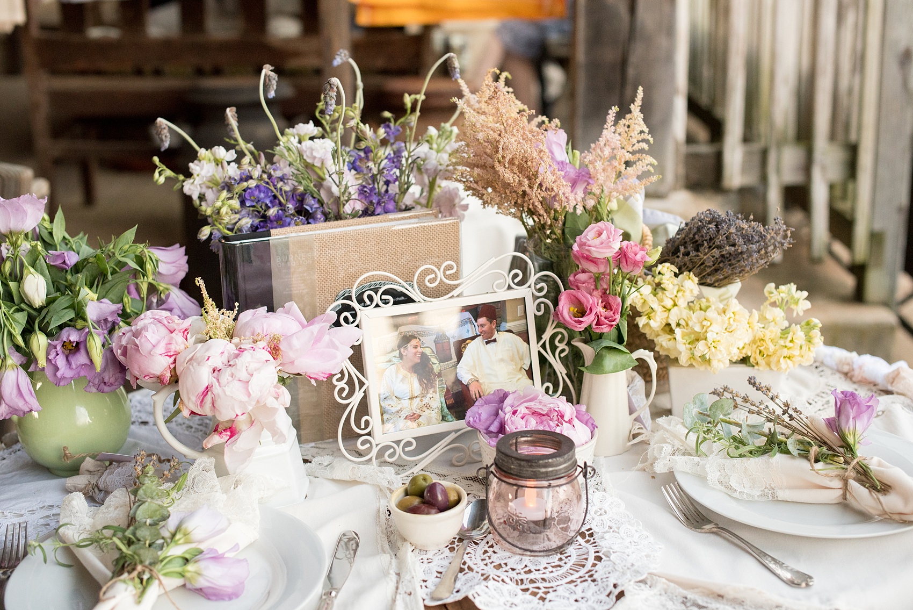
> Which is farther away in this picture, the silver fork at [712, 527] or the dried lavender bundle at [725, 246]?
That's the dried lavender bundle.
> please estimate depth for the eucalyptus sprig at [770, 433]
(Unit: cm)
Depth: 105.9cm.
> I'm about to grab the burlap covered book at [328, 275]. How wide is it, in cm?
I'd put it at 21.7cm.
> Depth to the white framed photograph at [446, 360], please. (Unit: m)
It's 1.137m away.
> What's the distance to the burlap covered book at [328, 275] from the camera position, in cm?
Estimated at 114.8cm.
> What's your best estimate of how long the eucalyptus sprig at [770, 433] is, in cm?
About 19.6cm.
